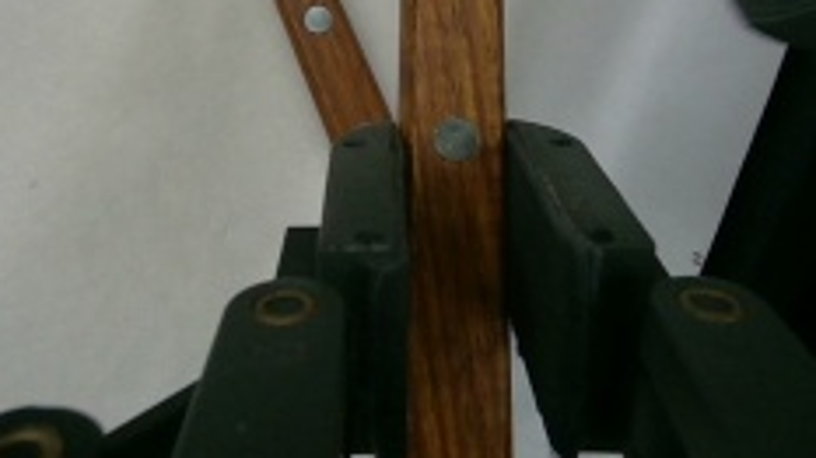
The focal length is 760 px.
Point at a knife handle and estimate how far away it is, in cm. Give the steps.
Pixel: (313, 15)
Edges: (302, 68), (357, 45)
Span in the image = √((357 − 302)² + (68 − 45)²) = 60 px
True span ≈ 1.3 cm
Depth = focal length × true span ÷ span in the image = 760 × 1.3 ÷ 60 = 16.5 cm
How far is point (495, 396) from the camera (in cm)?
8.6
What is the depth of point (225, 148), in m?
0.168
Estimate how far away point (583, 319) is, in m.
0.071
